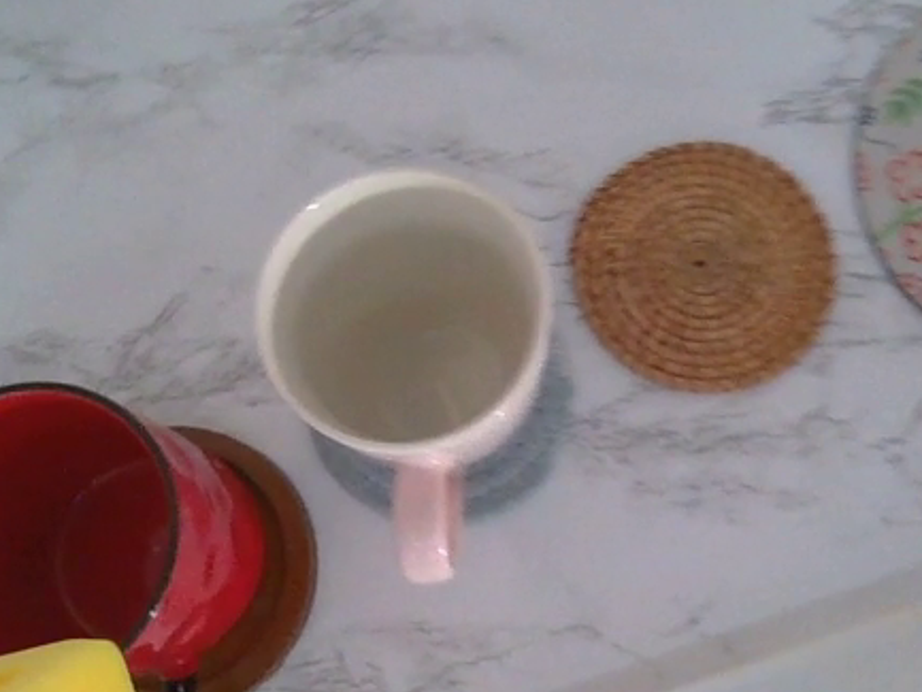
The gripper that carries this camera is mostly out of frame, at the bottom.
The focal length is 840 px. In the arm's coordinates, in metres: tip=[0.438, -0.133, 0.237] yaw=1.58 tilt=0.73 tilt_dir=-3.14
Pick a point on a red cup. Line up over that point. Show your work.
Red cup: pixel (39, 531)
Spot straight below the gripper: (541, 638)
Offset right in the image ≈ -0.177 m
Offset up in the image ≈ 0.034 m
Image right, in the arm's axes = (cos(yaw), sin(yaw)) = (cos(1.58), sin(1.58)) = (-0.009, 1.000)
Image up, in the arm's axes = (-sin(yaw), cos(yaw)) = (-1.000, -0.009)
Move = offset right * image right + offset up * image up = -0.177 * (-0.009, 1.000) + 0.034 * (-1.000, -0.009) = (-0.032, -0.177) m
Goal = tip + move = (0.438, -0.133) + (-0.032, -0.177) = (0.406, -0.310) m
Length of the move = sqrt((-0.032)^2 + (-0.177)^2) = 0.180 m
Lined up already (within 0.02 m)? 0.180 >= 0.02, so no
